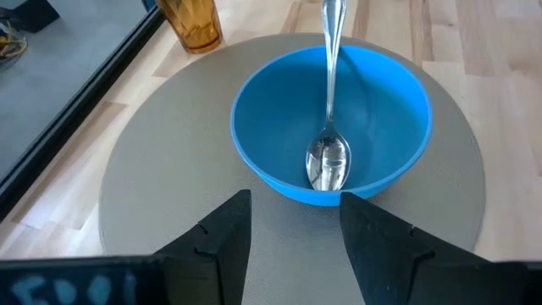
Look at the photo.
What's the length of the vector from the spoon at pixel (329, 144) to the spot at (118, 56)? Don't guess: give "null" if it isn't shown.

13.8 inches

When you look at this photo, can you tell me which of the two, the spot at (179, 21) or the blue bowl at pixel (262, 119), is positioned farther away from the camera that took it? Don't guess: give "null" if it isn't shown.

the spot at (179, 21)

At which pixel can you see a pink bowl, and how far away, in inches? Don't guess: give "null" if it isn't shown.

null

